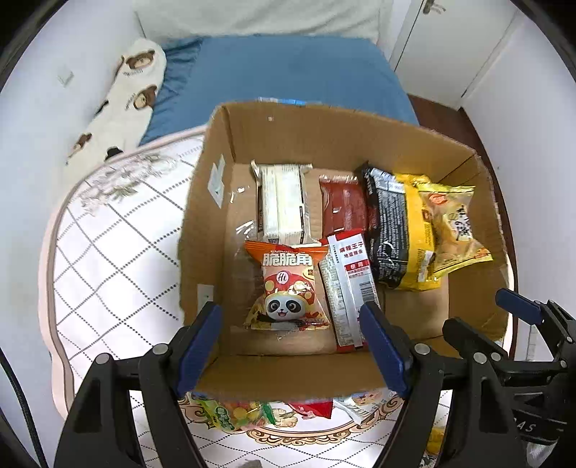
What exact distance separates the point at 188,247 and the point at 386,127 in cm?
23.1

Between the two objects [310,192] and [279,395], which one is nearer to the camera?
[279,395]

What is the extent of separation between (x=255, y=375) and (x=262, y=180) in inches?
8.15

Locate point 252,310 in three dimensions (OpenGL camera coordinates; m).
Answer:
(-0.034, -0.068, -0.213)

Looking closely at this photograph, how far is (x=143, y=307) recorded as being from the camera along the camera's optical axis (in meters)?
0.221

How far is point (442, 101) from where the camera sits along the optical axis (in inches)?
59.59

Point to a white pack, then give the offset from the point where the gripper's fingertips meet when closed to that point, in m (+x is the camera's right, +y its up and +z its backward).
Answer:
[283, 202], offset (-0.004, 0.078, -0.106)

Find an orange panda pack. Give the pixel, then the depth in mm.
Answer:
[286, 288], 201 mm

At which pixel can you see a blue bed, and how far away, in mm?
[281,72], 761 mm

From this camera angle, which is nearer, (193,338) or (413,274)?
(193,338)

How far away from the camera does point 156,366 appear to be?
0.064 meters

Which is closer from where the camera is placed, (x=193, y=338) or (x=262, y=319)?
(x=193, y=338)

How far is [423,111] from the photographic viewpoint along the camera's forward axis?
1.476 metres

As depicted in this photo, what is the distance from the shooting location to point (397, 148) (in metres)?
0.234

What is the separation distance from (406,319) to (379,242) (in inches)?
4.55

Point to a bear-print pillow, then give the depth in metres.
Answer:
(126, 97), 0.696 metres

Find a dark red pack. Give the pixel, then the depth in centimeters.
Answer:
(342, 205), 26.7 centimeters

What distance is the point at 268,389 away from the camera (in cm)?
14.1

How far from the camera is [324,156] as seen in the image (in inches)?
10.32

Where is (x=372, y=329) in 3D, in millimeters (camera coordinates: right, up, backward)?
(43, -44, -100)

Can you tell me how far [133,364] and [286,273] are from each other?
0.511 ft

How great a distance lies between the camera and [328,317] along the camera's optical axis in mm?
246

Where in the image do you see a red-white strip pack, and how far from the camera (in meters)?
[347,284], 0.242 meters
